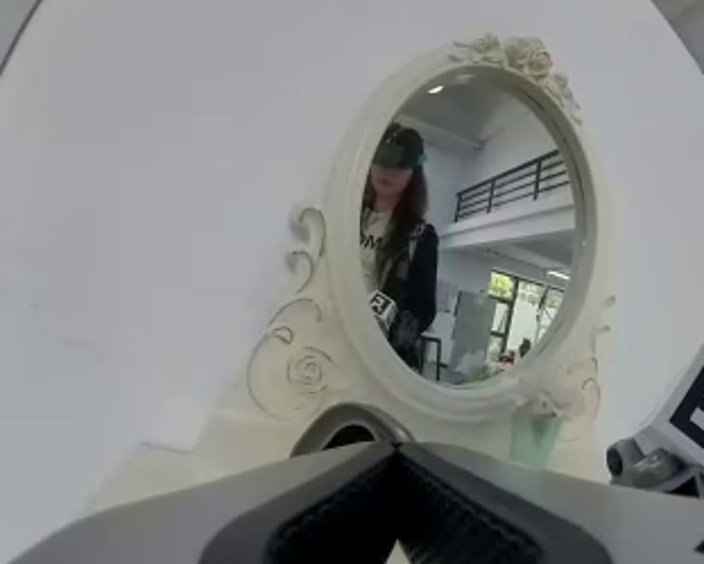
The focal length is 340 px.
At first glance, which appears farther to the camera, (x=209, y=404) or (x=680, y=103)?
(x=680, y=103)

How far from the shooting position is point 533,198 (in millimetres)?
583

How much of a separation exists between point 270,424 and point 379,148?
0.434 meters

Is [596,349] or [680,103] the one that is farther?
[680,103]

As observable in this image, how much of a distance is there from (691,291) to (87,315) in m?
1.327

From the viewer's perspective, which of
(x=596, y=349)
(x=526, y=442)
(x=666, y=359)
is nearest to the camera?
(x=526, y=442)

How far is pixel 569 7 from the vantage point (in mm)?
589

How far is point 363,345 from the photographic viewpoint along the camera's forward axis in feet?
1.590

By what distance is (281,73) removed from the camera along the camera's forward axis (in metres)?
0.519

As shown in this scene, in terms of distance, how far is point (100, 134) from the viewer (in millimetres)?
486

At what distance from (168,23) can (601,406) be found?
43.62 inches

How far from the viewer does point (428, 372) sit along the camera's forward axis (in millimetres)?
531

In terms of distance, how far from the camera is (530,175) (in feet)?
1.910

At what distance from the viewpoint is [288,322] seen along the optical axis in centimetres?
47.8

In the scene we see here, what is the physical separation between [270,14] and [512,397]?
30.97 inches

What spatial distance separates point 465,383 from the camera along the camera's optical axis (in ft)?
1.798

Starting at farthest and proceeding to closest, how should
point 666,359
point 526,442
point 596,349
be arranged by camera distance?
point 666,359
point 596,349
point 526,442

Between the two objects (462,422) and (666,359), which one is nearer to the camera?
(462,422)

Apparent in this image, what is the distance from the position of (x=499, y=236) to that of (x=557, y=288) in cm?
16.8

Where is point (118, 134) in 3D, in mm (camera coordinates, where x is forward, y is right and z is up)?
(490, -387, 234)

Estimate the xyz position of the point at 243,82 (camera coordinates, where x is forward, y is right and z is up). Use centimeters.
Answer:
(51.2, -18.7, 32.5)

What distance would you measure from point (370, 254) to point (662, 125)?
0.879 meters

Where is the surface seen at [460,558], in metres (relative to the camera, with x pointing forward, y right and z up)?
(0.069, 0.025, -0.070)
